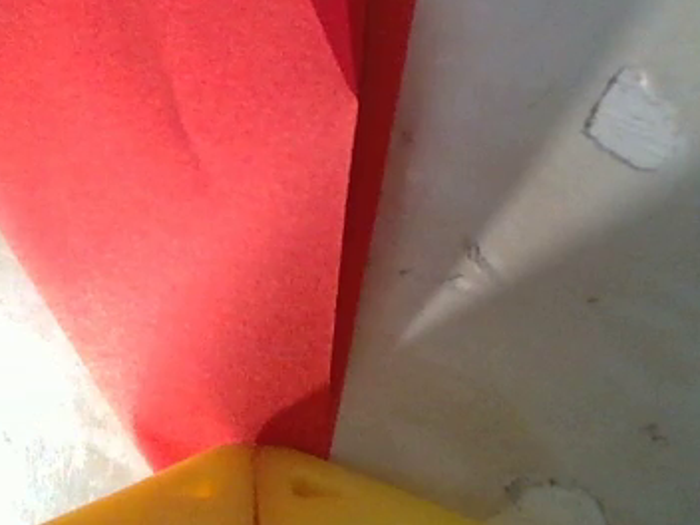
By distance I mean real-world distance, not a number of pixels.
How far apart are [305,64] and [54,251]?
0.04 meters

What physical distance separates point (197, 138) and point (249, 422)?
0.110 feet

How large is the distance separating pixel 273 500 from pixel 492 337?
0.087ft

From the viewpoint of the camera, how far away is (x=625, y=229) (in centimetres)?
6.8

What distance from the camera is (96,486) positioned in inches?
4.31

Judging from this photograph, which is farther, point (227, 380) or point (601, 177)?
point (227, 380)

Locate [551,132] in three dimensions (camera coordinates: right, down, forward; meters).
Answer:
(0.017, -0.011, 0.067)

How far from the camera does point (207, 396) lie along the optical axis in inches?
3.60

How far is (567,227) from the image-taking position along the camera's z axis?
70 mm

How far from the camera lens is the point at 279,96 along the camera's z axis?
0.239ft

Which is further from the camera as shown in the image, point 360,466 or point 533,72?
point 360,466

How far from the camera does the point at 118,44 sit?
77mm

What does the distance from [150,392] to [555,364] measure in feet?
0.16

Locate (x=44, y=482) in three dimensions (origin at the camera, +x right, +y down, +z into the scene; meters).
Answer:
(-0.045, 0.033, 0.114)

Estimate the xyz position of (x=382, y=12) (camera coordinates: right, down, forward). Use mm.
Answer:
(3, -22, 68)

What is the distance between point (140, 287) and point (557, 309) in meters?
0.04

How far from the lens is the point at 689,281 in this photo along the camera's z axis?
0.07 meters

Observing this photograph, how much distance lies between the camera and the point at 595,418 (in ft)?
0.25

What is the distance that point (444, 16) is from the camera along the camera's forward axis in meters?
0.07
